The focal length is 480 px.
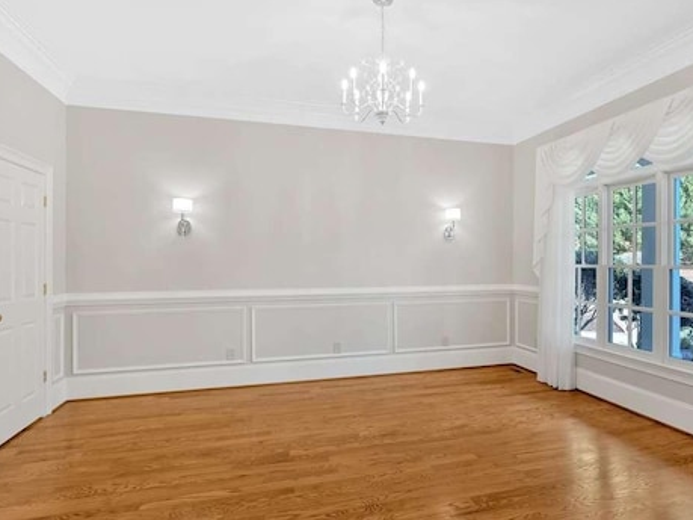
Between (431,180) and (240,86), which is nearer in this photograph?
(240,86)

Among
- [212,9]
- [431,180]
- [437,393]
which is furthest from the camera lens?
[431,180]

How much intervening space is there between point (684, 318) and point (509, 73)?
2559 mm

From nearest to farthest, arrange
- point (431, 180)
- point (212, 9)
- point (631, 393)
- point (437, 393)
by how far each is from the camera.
1. point (212, 9)
2. point (631, 393)
3. point (437, 393)
4. point (431, 180)

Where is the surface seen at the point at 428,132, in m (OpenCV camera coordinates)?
(0.97, -1.50, 5.64)

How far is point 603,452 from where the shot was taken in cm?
321

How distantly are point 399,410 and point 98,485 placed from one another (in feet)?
7.60

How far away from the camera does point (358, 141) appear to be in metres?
5.52

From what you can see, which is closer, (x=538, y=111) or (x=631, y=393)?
(x=631, y=393)

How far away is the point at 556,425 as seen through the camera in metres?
3.77

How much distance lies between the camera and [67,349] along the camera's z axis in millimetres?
4846

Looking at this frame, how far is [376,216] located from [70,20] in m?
3.20

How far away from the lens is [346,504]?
269 cm

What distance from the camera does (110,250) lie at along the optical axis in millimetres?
4942

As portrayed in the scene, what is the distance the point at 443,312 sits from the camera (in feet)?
18.8

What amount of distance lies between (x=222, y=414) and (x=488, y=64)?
3.79 metres

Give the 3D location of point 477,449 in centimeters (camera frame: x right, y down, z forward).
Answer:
(94, 136, 337)

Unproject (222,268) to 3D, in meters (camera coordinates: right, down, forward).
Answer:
(-1.26, 0.09, 5.19)

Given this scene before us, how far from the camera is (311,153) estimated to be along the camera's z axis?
541 cm

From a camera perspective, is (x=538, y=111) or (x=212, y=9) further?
(x=538, y=111)

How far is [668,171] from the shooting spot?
12.3 ft

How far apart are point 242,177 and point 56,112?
5.51 ft

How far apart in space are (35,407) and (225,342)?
1639 millimetres
